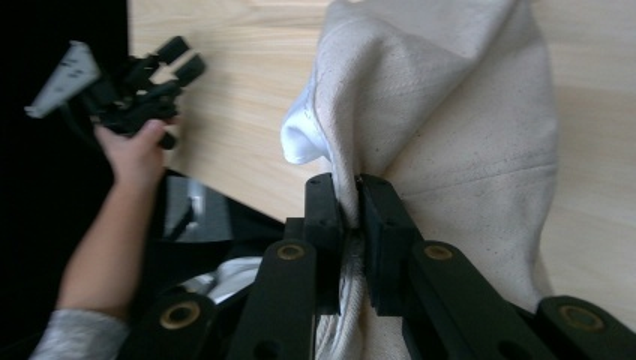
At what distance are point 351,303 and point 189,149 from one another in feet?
1.500

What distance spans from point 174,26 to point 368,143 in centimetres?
45.9

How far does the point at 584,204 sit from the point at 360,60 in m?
0.223

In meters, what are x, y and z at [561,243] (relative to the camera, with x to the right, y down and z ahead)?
(0.179, 0.047, 0.237)

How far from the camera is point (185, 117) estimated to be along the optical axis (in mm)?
483

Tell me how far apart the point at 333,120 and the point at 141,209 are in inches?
16.87

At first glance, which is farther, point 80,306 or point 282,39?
point 80,306

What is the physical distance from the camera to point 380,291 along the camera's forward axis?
77 millimetres

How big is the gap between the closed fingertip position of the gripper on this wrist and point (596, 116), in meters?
0.208

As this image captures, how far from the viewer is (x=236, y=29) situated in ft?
1.288

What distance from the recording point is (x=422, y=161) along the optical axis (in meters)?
0.138

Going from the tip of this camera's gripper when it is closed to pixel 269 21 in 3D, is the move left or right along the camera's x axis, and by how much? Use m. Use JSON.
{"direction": "left", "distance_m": 0.062}

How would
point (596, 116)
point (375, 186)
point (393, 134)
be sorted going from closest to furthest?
point (375, 186)
point (393, 134)
point (596, 116)

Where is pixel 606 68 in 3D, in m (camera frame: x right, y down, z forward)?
(0.185, -0.071, 0.207)

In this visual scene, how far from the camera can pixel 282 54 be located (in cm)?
35.8

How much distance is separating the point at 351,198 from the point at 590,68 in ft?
0.723

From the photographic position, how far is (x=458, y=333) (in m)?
0.049

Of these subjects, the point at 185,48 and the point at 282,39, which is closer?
the point at 282,39

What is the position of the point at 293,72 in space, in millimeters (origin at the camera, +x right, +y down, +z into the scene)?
(-26, -116, 354)

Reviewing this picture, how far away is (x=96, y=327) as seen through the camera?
1.385ft

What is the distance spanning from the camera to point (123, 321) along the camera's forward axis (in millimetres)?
452

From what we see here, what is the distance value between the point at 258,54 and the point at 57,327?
42.7 centimetres

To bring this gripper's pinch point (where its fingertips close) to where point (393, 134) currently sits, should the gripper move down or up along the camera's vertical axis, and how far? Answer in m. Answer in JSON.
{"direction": "up", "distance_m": 0.023}

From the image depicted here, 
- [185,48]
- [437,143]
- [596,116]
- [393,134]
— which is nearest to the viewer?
[393,134]

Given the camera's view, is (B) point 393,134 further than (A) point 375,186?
Yes

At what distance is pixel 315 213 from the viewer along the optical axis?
8.2 cm

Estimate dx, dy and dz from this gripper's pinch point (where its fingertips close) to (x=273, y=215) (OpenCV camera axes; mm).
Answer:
(-63, 38, 294)
